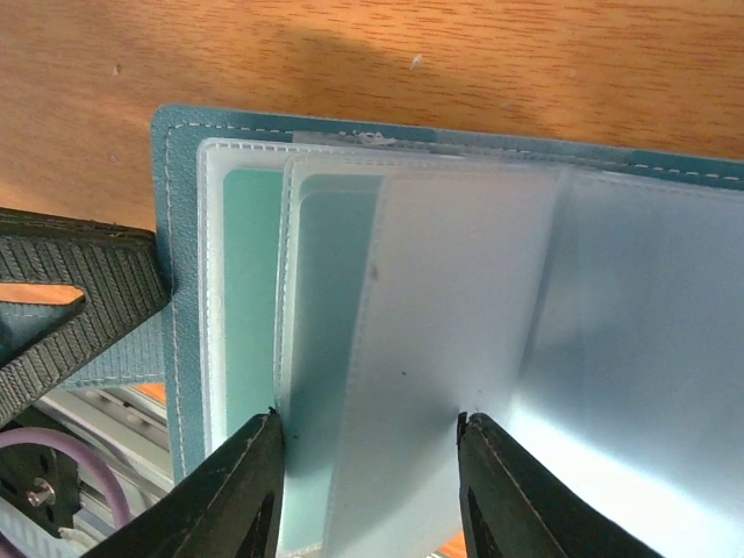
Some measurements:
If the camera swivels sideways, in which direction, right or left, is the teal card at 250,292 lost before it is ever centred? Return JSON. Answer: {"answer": "right"}
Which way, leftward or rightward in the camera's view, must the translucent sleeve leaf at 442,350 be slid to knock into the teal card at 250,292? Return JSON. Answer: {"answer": "leftward"}
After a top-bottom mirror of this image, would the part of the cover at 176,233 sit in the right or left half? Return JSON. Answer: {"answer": "left"}
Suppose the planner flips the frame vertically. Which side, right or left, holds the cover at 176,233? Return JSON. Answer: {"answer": "left"}
